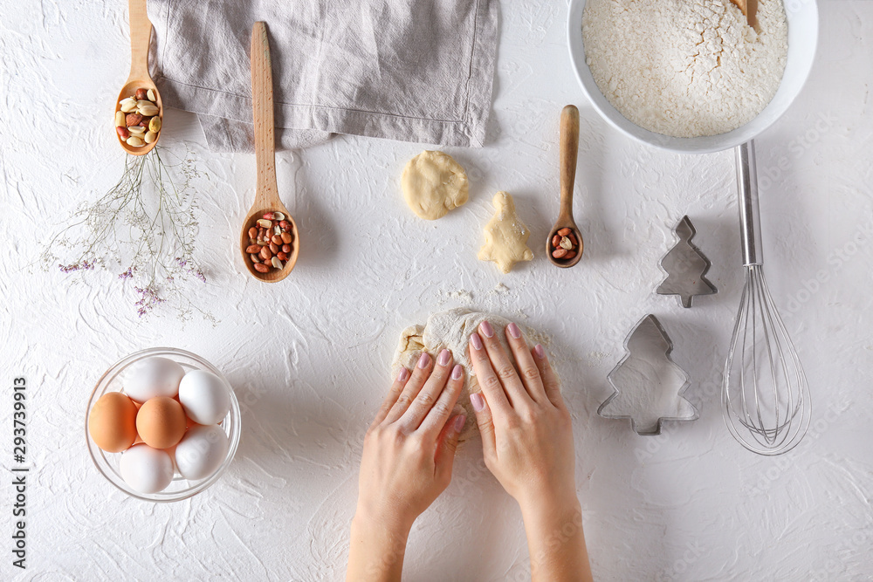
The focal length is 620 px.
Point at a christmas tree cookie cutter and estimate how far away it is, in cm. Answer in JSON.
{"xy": [648, 382], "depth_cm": 53.2}
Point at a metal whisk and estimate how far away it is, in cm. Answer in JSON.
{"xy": [761, 345], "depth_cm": 54.8}
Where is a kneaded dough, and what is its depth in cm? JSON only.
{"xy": [456, 343], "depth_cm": 51.4}
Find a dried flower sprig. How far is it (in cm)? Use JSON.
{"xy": [140, 233], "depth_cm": 51.7}
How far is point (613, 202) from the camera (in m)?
0.538
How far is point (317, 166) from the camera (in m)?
0.529
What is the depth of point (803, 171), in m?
0.548
